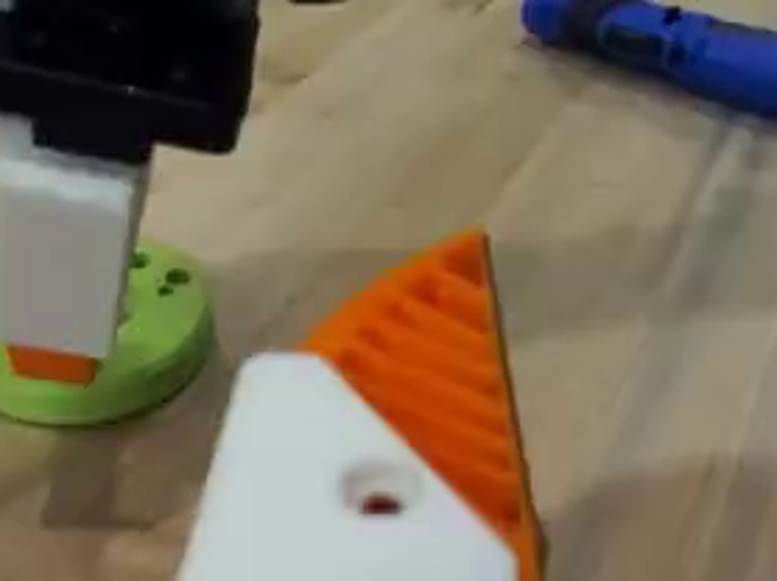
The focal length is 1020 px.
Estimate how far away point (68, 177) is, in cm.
25.5
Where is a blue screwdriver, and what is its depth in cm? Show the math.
Position in the image: (697, 48)
Endpoints: (687, 94), (707, 15)
Size in pixels = √((707 - 687)² + (94 - 15)²) = 81 px
True size ≈ 4.5 cm
Distance = focal length · true size / size in pixels = 1020 · 4.5 / 81 = 56.7 cm
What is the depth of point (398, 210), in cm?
47.6
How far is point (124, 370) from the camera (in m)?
0.35
